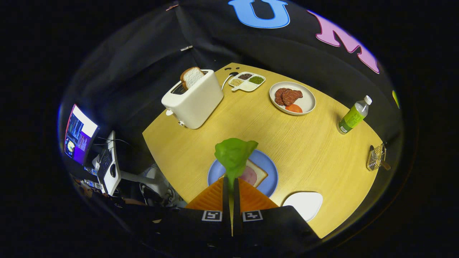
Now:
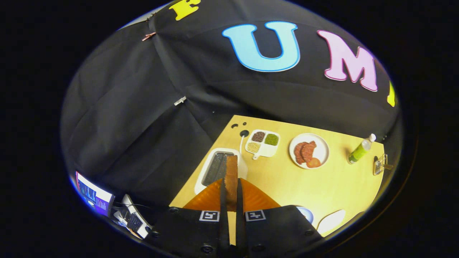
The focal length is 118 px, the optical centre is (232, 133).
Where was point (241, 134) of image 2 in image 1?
[230, 74]
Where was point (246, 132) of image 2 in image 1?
[235, 73]
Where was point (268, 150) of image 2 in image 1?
[249, 86]
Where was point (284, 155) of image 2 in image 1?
[264, 93]
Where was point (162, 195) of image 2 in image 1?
hidden
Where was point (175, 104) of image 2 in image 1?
[181, 49]
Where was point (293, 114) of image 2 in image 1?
[286, 67]
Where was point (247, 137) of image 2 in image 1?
[235, 75]
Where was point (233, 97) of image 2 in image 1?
[233, 47]
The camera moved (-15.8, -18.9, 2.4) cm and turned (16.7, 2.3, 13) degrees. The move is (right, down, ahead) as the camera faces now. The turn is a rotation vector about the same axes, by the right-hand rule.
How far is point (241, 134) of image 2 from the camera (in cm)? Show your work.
Same point in image 1: (230, 74)
Lens distortion: too large to triangulate
Depth ≈ 68.1 cm
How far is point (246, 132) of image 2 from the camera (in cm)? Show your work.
Same point in image 1: (235, 73)
Lens distortion: too large to triangulate
Depth ≈ 68.5 cm
